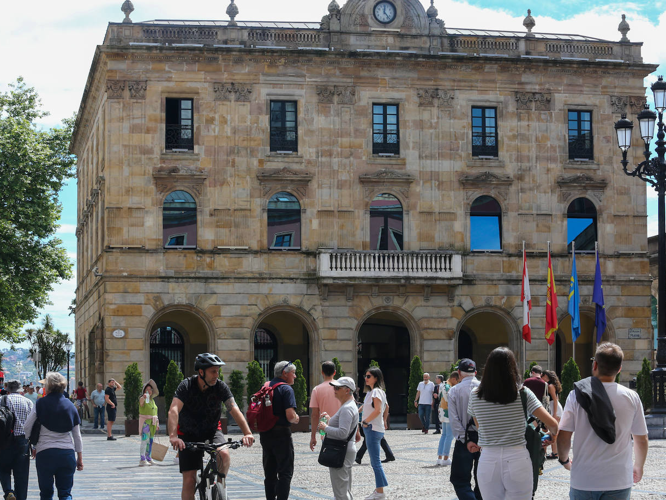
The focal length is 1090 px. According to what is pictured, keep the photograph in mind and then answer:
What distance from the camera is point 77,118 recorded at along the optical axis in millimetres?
46505

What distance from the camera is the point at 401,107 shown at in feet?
127

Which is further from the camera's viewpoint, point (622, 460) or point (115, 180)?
point (115, 180)

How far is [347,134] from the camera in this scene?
38.2 metres

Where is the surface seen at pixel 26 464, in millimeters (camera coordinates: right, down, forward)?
(-3837, 2680, 13638)

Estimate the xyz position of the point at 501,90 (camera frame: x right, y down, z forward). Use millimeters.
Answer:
(6097, -5771, 39355)

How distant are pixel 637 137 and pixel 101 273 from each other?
788 inches

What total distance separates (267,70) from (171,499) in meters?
25.0

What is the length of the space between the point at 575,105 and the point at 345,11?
9034 millimetres

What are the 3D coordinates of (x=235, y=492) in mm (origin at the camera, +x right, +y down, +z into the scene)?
(-1446, 3584, 16130)

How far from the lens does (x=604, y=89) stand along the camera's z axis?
131ft

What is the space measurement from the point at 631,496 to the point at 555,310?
72.7 feet

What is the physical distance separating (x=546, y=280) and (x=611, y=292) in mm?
2560

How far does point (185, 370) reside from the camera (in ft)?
134

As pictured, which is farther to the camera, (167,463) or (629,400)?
(167,463)

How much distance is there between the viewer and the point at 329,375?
50.6ft

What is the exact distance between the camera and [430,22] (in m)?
39.3

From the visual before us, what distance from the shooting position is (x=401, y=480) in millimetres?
17481

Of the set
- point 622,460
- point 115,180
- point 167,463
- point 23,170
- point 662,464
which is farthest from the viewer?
point 23,170

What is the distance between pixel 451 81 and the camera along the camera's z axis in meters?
39.1

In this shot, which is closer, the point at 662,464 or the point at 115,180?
the point at 662,464

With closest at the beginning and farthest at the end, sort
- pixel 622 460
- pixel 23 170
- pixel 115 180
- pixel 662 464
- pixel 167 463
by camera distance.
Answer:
pixel 622 460 → pixel 662 464 → pixel 167 463 → pixel 115 180 → pixel 23 170

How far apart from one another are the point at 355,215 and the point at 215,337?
21.0 ft
